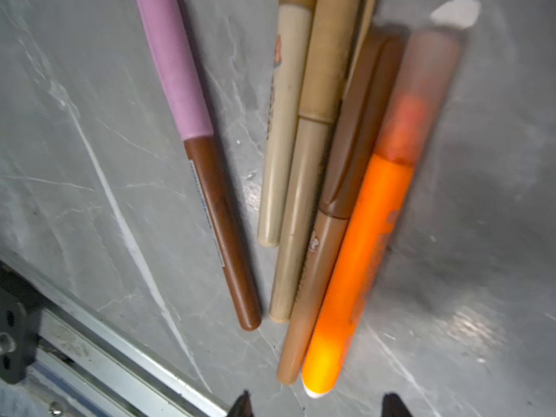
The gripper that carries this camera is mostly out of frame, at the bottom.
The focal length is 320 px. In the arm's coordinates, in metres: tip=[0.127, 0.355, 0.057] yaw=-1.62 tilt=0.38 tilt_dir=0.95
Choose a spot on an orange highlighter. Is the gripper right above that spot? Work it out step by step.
Orange highlighter: pixel (356, 260)
Going straight down, the gripper lands at: (338, 345)
Gap right in the image ≈ 0.006 m
Gap up in the image ≈ 0.034 m
Image right, in the arm's axes = (cos(yaw), sin(yaw)) = (cos(-1.62), sin(-1.62)) = (-0.049, -0.999)
Image up, in the arm's axes = (-sin(yaw), cos(yaw)) = (0.999, -0.049)
Move = gap right · image right + gap up · image up = 0.006 · (-0.049, -0.999) + 0.034 · (0.999, -0.049) = (0.034, -0.008) m
Target = tip + move = (0.127, 0.355) + (0.034, -0.008) = (0.161, 0.347) m
Distance to move = √(0.034² + (-0.008)²) = 0.035 m
Lined up (within 0.02 m)? 0.035 ≥ 0.02, so no
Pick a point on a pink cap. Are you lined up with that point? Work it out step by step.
Pink cap: pixel (169, 51)
Going straight down, the gripper lands at: (338, 345)
Gap right in the image ≈ -0.066 m
Gap up in the image ≈ 0.102 m
Image right, in the arm's axes = (cos(yaw), sin(yaw)) = (cos(-1.62), sin(-1.62)) = (-0.049, -0.999)
Image up, in the arm's axes = (-sin(yaw), cos(yaw)) = (0.999, -0.049)
Move = gap right · image right + gap up · image up = -0.066 · (-0.049, -0.999) + 0.102 · (0.999, -0.049) = (0.105, 0.061) m
Target = tip + move = (0.127, 0.355) + (0.105, 0.061) = (0.232, 0.416) m
Distance to move = √(0.105² + 0.061²) = 0.121 m
Lined up (within 0.02 m)? 0.121 ≥ 0.02, so no
